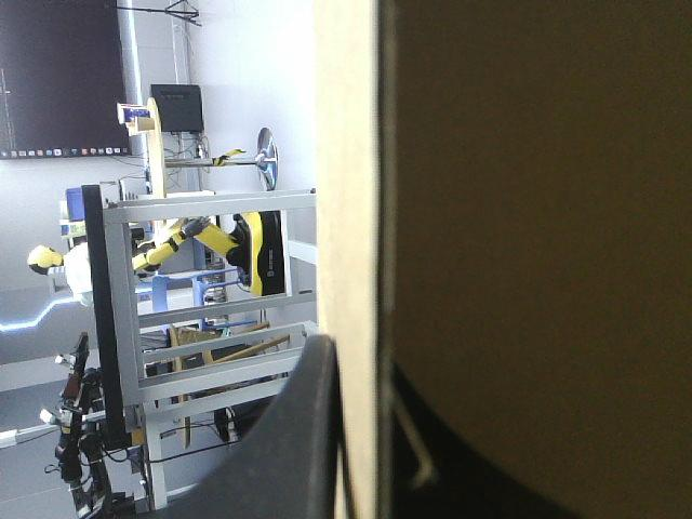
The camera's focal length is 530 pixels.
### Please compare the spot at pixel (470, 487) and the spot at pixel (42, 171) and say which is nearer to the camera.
the spot at pixel (470, 487)

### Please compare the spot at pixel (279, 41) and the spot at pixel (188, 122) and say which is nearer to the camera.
the spot at pixel (279, 41)

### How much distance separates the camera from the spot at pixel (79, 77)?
approximately 4.71 m

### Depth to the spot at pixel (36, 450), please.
approximately 4.34 m

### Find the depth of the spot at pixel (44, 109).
approximately 4.63 m

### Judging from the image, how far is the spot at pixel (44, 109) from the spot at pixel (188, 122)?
approximately 1.18 m

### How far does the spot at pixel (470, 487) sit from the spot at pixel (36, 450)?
approximately 5.23 m

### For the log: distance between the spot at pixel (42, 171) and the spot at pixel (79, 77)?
approximately 0.88 m

